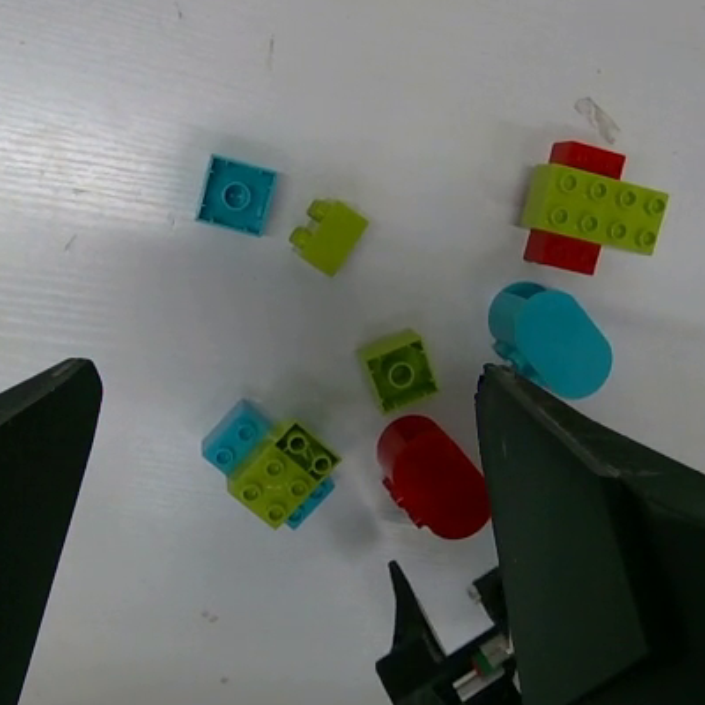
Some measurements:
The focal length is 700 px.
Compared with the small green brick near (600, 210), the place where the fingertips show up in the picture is lower.
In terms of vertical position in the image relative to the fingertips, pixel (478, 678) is further down.
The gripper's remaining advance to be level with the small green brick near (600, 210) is 6 inches.
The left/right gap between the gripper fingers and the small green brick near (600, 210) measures 6 inches right.
